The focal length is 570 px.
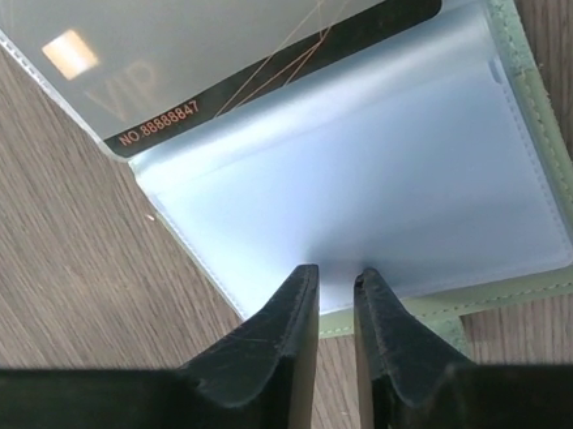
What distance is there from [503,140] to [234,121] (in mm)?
59

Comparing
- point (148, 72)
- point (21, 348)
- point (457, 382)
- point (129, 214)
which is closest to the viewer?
point (457, 382)

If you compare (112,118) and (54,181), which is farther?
(54,181)

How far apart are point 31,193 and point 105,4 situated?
8.4 cm

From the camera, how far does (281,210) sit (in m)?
0.14

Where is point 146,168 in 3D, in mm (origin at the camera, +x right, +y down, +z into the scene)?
(-34, -11, 144)

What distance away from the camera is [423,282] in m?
0.14

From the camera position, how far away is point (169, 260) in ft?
0.58

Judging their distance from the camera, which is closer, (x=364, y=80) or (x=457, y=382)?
(x=457, y=382)

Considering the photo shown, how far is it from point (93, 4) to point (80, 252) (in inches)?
3.71

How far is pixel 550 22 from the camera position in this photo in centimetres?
10.4

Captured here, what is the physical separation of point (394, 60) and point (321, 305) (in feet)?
0.24

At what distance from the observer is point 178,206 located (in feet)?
0.49

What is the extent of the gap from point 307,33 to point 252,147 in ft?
0.10

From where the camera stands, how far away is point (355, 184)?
0.13 metres

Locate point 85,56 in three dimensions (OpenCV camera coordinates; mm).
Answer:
(-42, -34, 125)

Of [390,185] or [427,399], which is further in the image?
[390,185]

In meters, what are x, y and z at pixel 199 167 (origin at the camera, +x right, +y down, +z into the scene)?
(-0.021, -0.011, 0.139)

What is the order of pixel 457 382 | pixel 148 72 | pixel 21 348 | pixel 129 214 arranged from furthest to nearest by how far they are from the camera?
pixel 21 348, pixel 129 214, pixel 148 72, pixel 457 382

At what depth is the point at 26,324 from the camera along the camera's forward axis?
0.22 metres

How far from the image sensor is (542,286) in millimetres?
137

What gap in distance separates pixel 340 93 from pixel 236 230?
0.161ft

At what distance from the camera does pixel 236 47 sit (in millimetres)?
115
